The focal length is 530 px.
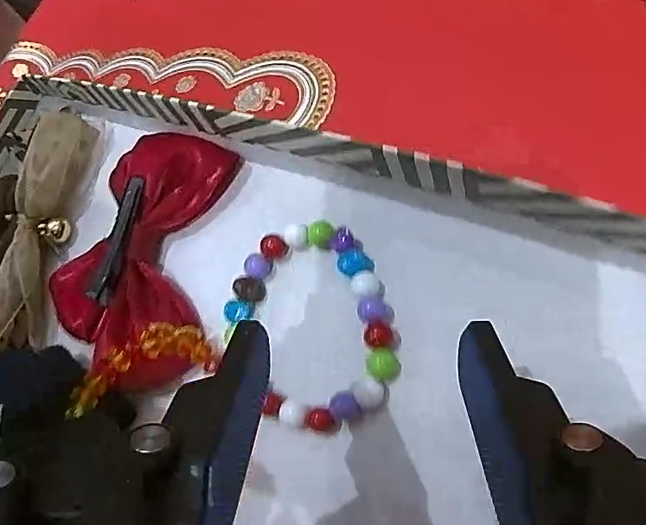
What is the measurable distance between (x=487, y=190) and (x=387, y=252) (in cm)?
4.6

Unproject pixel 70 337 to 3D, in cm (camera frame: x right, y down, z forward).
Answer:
(-11.3, 3.6, 21.9)

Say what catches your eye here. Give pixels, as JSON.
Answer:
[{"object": "round bead bracelet", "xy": [316, 323]}]

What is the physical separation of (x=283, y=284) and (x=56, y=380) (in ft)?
0.315

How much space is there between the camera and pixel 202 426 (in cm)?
8.8

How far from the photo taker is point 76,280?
0.210 meters

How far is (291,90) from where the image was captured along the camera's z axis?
0.747 ft

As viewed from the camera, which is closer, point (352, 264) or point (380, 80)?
point (352, 264)

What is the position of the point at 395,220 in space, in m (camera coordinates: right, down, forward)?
(0.026, -0.014, 0.186)

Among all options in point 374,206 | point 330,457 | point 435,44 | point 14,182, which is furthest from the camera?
point 14,182

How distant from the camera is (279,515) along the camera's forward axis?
0.166 m

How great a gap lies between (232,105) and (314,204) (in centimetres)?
7.3

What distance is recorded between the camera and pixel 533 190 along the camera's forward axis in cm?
13.8

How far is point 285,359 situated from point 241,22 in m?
0.177

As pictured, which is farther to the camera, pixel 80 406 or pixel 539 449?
pixel 80 406

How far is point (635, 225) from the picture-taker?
126 mm

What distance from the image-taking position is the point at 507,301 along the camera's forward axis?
0.539 feet

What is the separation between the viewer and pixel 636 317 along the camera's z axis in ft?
0.484
